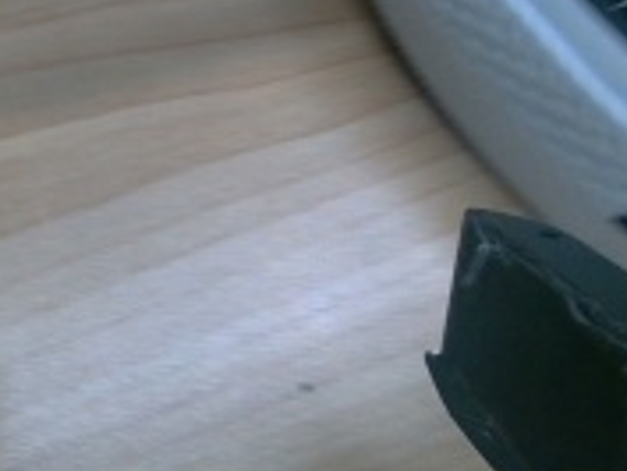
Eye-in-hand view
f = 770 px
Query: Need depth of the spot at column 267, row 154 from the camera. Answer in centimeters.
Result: 14.3 centimeters
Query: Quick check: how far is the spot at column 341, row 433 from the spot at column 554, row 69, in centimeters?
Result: 6.7 centimeters
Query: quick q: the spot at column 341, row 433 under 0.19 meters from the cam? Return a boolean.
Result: True
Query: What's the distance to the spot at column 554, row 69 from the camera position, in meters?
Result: 0.134 meters
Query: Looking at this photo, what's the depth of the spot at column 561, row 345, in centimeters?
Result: 8.8 centimeters
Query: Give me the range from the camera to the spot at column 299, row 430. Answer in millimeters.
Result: 118 millimeters
